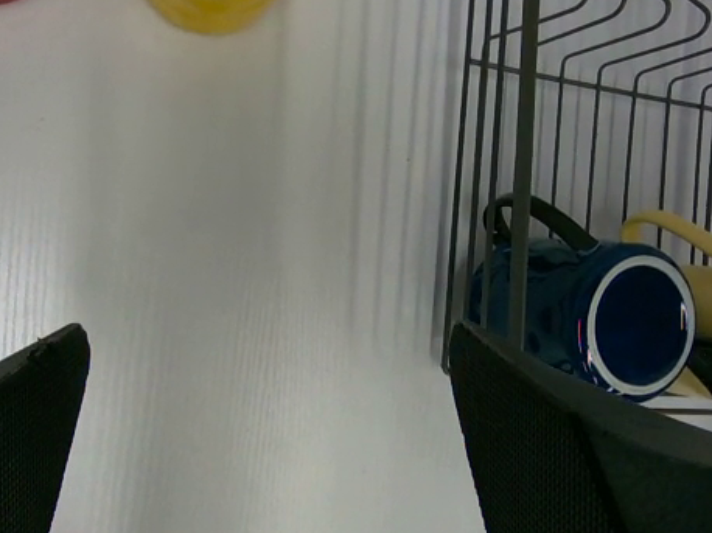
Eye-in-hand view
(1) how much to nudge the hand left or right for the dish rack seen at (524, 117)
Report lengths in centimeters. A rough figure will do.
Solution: 12 centimeters to the right.
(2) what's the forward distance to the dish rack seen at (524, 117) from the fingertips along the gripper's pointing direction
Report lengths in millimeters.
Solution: 145 millimeters.
